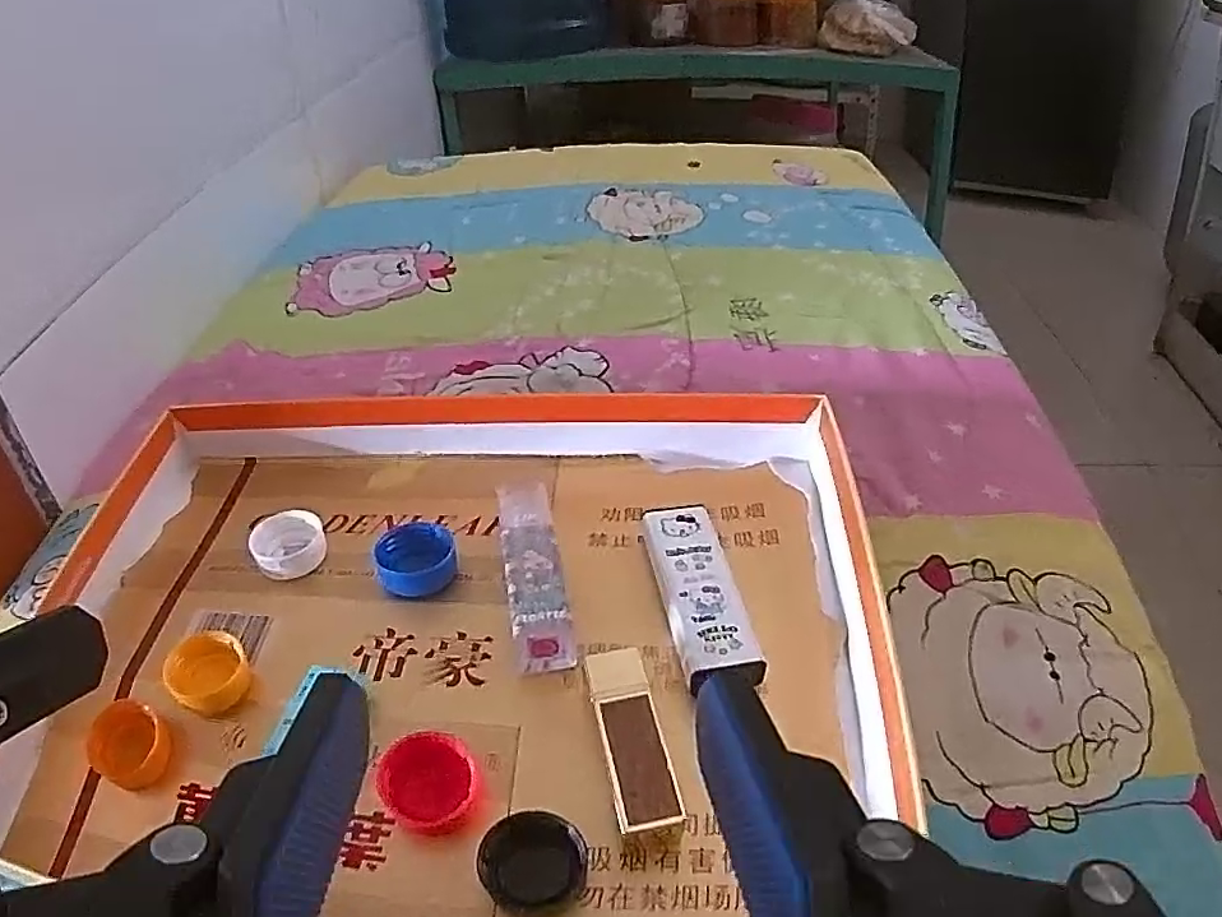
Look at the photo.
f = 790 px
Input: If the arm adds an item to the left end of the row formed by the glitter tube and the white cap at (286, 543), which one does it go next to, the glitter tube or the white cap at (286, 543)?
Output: the white cap
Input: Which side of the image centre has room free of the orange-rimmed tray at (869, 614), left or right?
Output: left
